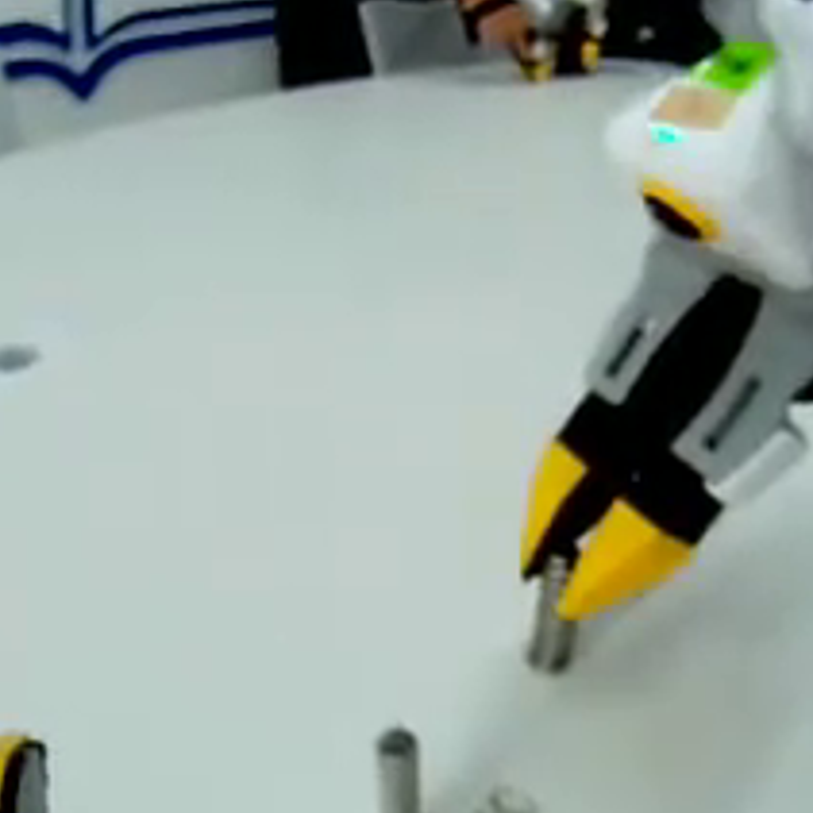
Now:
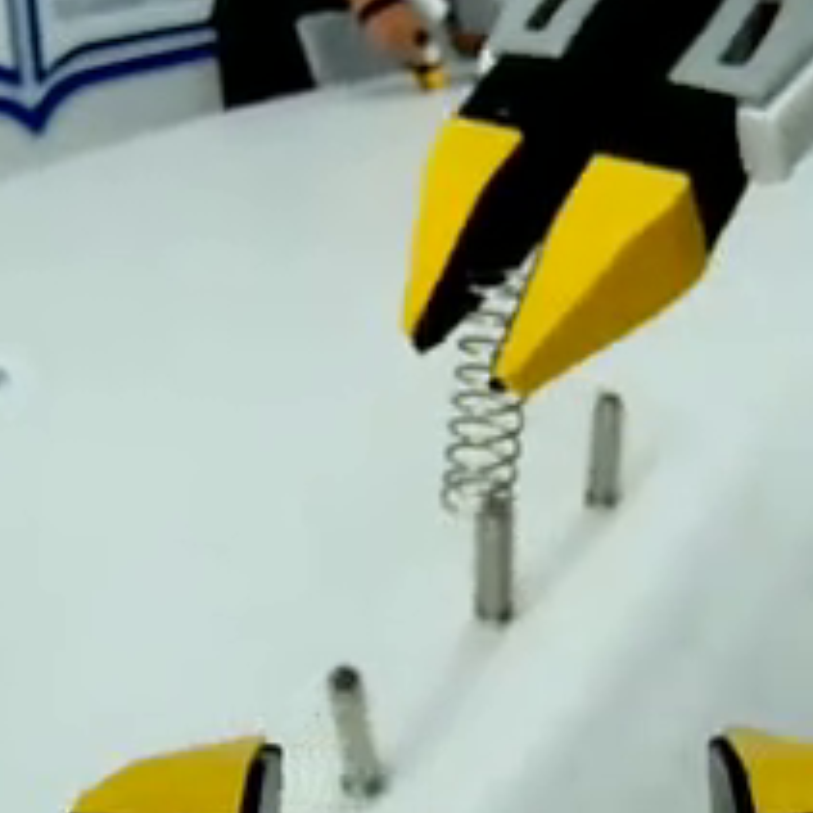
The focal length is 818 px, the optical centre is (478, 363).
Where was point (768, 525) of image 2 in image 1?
out of view
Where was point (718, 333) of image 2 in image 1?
hidden
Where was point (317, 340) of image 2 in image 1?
[369, 341]
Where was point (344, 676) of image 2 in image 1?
[398, 739]
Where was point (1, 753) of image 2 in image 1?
hidden
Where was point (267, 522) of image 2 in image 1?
[310, 535]
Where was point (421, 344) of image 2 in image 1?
moved
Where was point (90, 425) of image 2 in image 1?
[125, 414]
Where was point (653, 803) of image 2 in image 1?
out of view
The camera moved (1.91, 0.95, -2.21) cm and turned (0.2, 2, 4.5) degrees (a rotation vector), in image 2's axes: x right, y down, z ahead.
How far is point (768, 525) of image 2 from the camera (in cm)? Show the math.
Same point in image 1: out of view, so can't triangulate
Depth ≈ 37.1 cm
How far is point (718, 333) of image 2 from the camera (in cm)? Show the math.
Same point in image 1: hidden, so can't triangulate
Depth ≈ 55.3 cm
